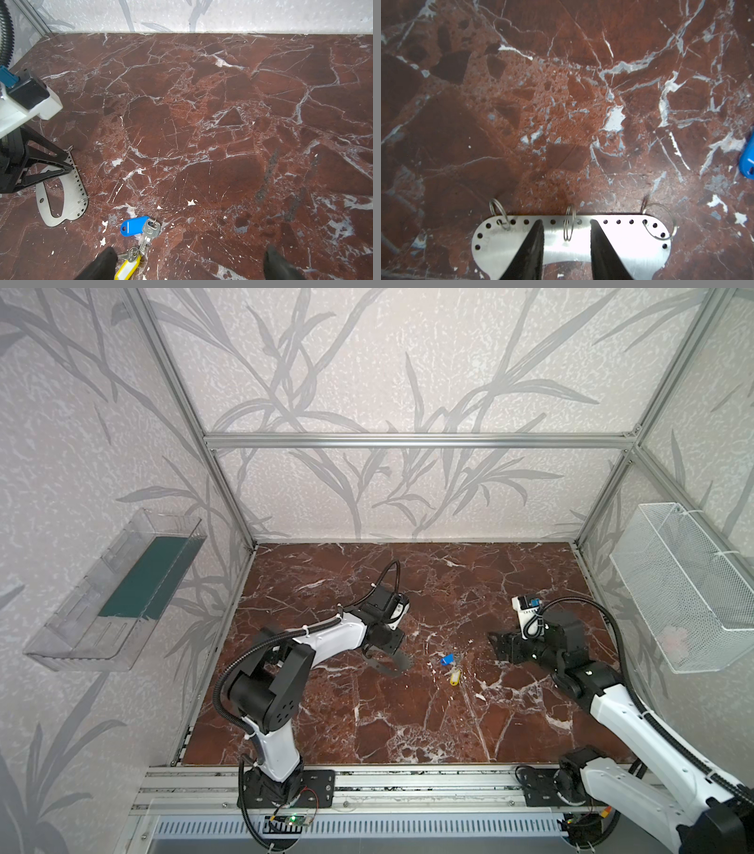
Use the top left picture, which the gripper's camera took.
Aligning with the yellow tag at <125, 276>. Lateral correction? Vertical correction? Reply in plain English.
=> Go 7.8 centimeters left and 14.6 centimeters down.
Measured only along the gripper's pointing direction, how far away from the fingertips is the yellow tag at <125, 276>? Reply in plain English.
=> 7.6 centimeters from the fingertips.
